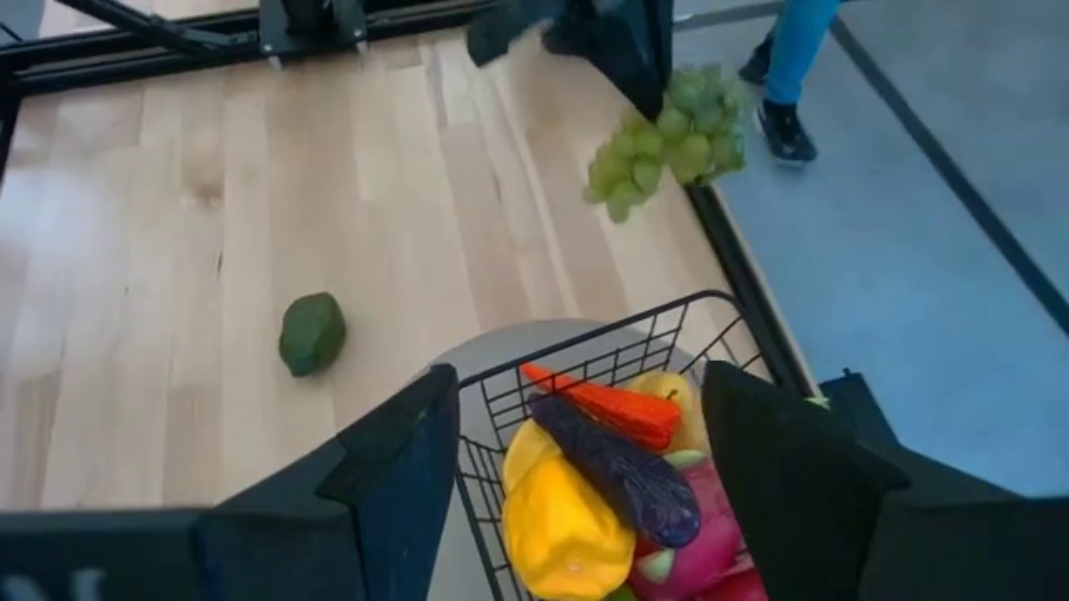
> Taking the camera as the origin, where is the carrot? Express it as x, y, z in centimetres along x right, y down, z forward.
[7.8, 8.1, 36.8]
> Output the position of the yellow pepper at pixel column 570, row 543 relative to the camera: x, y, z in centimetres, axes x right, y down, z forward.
[2.4, 14.1, 31.0]
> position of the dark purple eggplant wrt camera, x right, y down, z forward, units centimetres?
[6.3, 10.7, 30.8]
